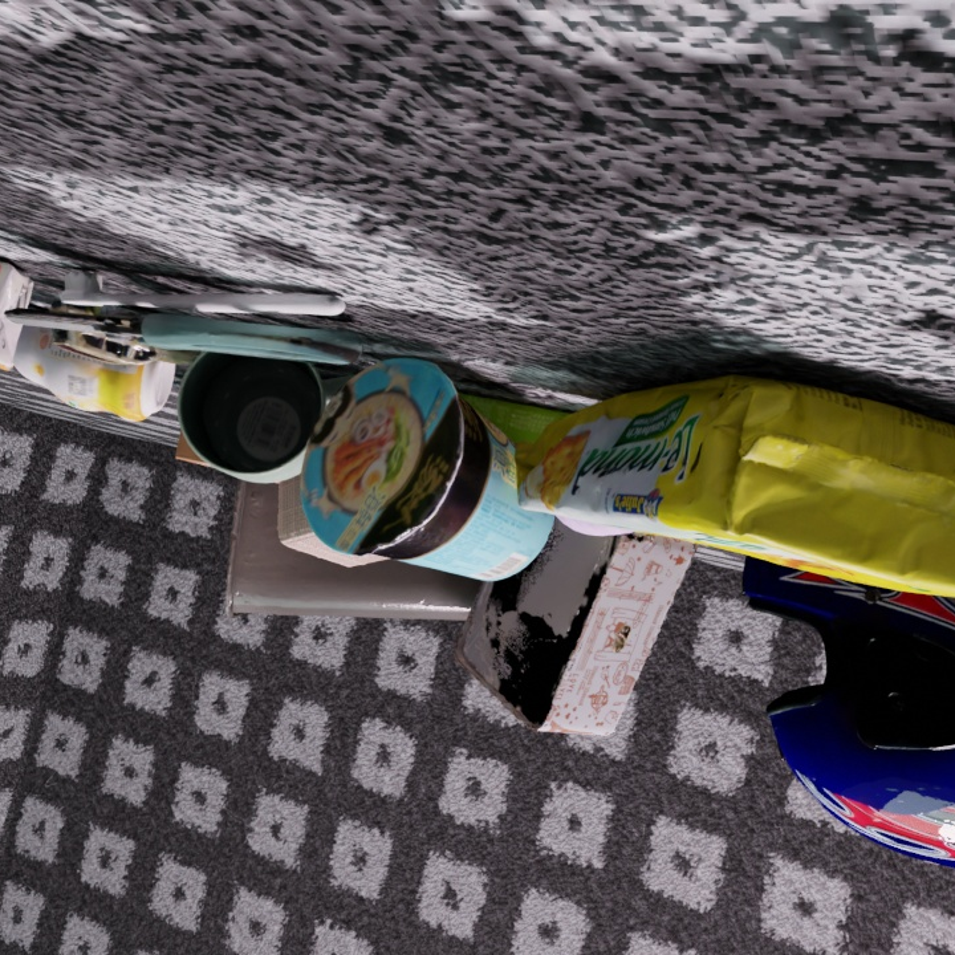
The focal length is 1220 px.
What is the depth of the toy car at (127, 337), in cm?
71.5
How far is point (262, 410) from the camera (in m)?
0.695
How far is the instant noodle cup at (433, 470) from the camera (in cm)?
68.2
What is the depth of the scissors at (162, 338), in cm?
60.8
